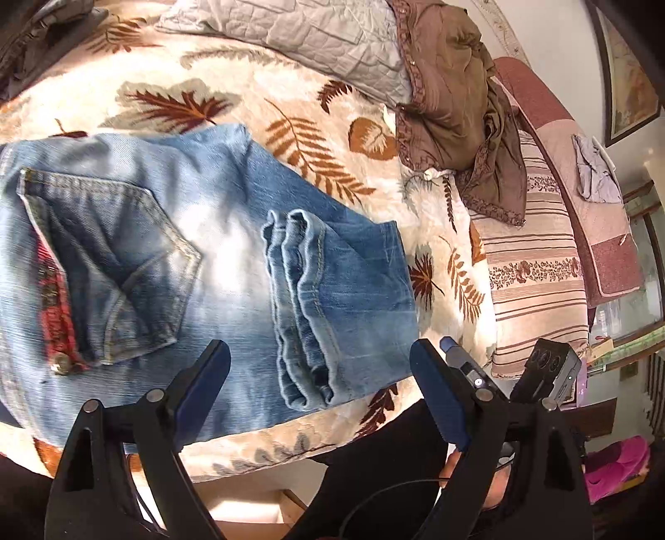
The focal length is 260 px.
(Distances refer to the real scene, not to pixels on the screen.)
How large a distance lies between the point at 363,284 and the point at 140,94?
12.23 inches

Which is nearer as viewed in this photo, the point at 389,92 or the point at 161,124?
the point at 161,124

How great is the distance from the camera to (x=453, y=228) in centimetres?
49.4

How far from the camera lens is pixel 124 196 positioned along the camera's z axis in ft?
0.397

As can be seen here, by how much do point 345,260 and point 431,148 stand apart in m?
0.393

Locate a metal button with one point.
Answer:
(60,367)

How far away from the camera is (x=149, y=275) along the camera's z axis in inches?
5.19

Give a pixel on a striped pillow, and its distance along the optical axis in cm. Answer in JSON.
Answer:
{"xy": [536, 273], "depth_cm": 47.3}

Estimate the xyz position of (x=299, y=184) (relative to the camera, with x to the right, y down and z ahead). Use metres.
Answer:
(-0.018, -0.081, 0.229)

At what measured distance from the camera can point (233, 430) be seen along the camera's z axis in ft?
0.463

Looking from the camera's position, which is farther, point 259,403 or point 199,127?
point 199,127

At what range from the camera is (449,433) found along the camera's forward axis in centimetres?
6.6

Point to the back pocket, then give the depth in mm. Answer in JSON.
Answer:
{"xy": [112, 266], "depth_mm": 110}

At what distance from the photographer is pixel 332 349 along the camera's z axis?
183 millimetres

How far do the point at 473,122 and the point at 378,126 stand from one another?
204 millimetres

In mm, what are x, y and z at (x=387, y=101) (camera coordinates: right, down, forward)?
(149, -370, 454)

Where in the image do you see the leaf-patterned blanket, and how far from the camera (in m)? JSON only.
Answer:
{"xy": [332, 137], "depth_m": 0.338}

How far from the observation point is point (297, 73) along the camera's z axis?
33.9 centimetres

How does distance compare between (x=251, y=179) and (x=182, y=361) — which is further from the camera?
(x=251, y=179)

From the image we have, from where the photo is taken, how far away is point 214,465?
14.2cm

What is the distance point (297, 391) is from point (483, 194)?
630mm

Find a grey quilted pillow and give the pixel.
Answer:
[299, 37]

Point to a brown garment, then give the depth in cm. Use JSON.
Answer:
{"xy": [452, 96], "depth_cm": 34.1}
